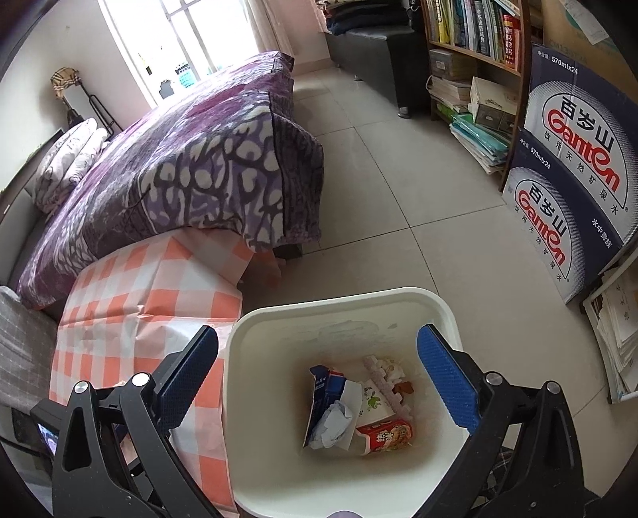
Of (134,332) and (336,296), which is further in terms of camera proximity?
(336,296)

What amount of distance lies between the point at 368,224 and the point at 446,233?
7.93 inches

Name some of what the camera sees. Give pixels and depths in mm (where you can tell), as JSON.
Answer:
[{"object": "white trash bin", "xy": [339, 309], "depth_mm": 238}, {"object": "bookshelf", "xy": [471, 48]}]

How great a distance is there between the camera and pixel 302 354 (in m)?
0.333

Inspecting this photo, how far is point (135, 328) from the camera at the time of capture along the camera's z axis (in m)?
0.266

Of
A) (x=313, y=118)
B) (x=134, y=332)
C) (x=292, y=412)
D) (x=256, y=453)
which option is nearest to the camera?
(x=256, y=453)

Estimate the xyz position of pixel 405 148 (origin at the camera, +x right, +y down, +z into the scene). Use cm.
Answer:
(30.2, -39.2, 76.3)

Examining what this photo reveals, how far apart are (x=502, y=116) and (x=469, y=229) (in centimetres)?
33.7

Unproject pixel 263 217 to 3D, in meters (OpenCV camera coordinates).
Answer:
(-0.090, -0.069, 0.385)

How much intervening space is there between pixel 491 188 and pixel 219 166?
2.363 feet

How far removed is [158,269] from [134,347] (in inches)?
5.33

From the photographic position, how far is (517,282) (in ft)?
1.396

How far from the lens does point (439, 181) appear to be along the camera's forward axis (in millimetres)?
643

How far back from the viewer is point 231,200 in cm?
35.7

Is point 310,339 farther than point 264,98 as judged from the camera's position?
No

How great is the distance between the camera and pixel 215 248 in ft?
1.428

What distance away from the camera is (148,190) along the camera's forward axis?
369mm

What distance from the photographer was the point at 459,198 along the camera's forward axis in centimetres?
59.4
